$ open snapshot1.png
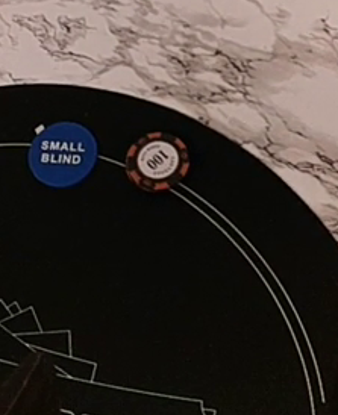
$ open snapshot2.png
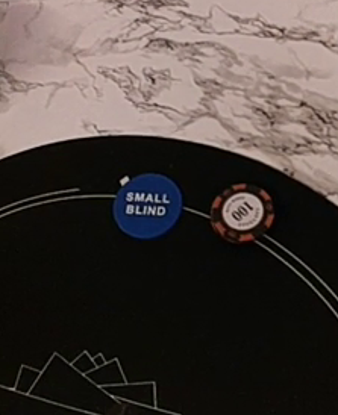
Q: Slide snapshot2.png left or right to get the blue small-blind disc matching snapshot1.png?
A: Left
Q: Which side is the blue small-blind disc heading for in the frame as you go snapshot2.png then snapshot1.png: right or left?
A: Left
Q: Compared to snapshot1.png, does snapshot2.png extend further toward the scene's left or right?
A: Left
